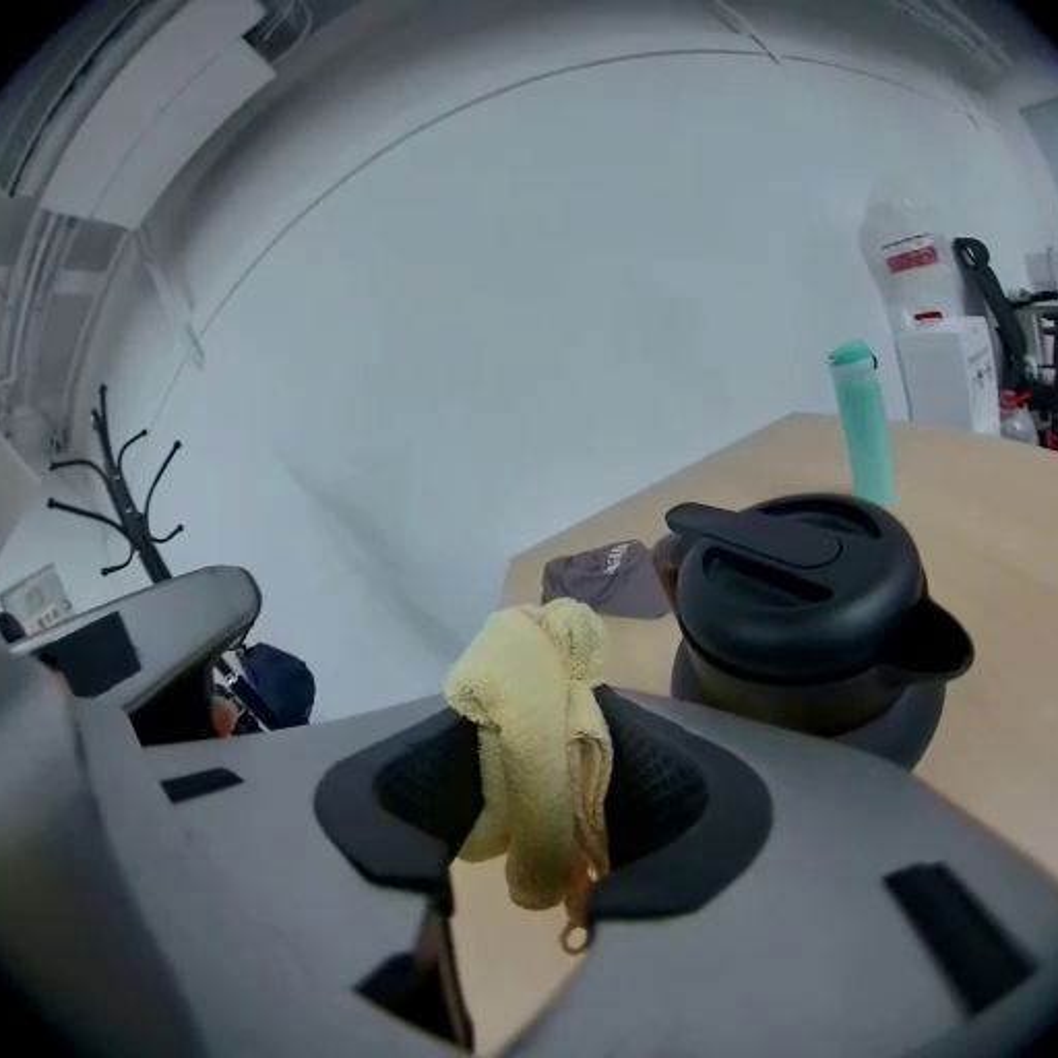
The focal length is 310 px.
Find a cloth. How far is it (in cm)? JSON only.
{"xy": [612, 579], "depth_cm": 47.1}
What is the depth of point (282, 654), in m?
0.602
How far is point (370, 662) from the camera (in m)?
1.233
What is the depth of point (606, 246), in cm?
69.7
